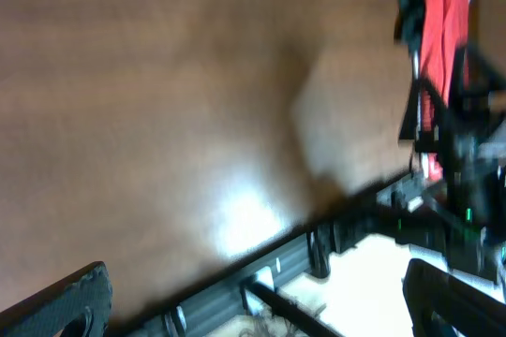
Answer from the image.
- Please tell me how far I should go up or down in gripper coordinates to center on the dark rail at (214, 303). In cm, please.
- Move 25.8 cm down.
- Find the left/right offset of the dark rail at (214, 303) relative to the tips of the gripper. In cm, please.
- Best guess: 5.9 cm left.
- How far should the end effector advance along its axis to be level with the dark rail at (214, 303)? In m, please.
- About 0.206 m along the axis.
